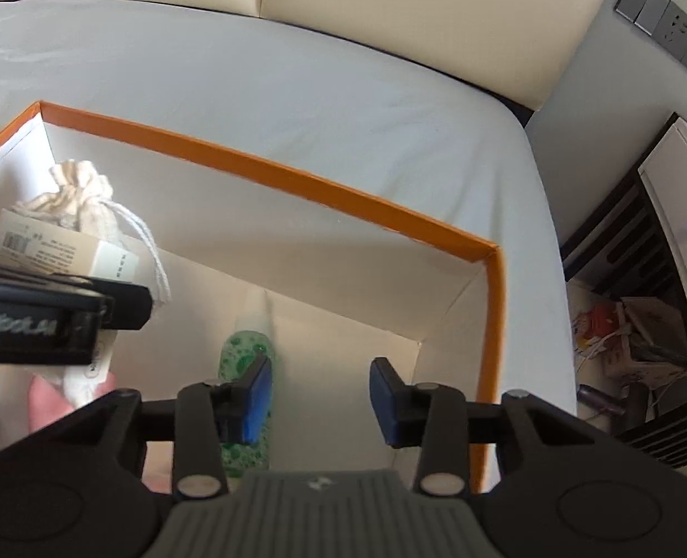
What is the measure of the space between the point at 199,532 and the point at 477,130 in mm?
515

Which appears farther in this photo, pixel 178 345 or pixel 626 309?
pixel 626 309

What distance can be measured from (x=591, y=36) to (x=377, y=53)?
361mm

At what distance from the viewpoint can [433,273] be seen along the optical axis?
0.22m

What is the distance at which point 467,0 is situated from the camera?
43.9 cm

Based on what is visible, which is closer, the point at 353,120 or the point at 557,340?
the point at 557,340

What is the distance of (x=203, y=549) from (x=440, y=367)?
195 mm

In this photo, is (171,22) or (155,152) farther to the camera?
(171,22)

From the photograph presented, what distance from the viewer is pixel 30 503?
42 millimetres

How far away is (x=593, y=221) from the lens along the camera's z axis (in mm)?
779

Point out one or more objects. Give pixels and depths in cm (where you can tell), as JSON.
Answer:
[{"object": "carton", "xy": [58, 248], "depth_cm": 12.7}, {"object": "green spray bottle", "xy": [244, 364]}]

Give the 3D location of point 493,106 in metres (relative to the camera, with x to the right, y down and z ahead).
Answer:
(0.218, -0.246, 0.533)

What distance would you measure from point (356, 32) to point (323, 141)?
0.825ft

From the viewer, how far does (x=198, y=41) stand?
17.77 inches

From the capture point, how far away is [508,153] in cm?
46.9

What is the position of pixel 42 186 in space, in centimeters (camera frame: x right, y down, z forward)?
(-20.6, -6.3, 22.5)

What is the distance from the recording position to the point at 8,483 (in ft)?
0.15

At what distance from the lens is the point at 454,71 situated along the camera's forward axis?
53.5cm
